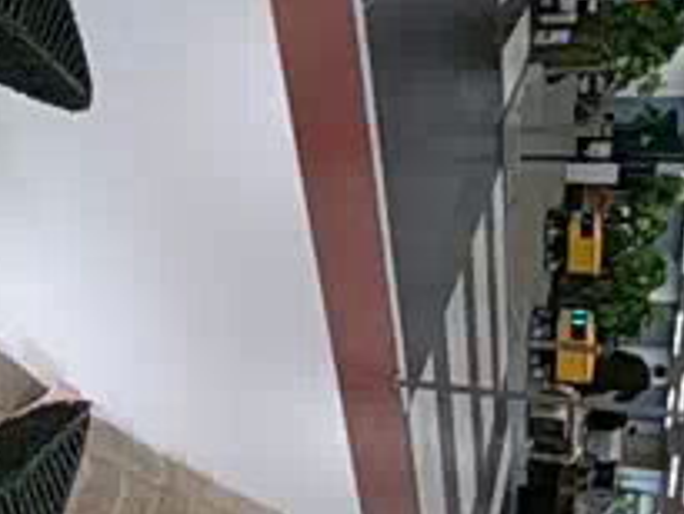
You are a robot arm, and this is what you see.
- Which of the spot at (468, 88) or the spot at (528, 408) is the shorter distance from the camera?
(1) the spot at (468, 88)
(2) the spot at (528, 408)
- 1
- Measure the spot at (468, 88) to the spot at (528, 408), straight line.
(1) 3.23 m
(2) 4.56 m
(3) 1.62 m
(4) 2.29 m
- 2
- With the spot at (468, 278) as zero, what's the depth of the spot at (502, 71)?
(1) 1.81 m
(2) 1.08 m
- 2
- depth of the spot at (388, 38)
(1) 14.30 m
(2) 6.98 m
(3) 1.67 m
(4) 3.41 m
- 4
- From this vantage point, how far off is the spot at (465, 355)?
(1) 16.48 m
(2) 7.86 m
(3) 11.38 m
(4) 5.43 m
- 4
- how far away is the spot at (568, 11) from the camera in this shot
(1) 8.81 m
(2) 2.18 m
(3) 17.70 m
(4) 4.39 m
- 1
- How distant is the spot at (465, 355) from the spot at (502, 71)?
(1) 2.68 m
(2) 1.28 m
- 1
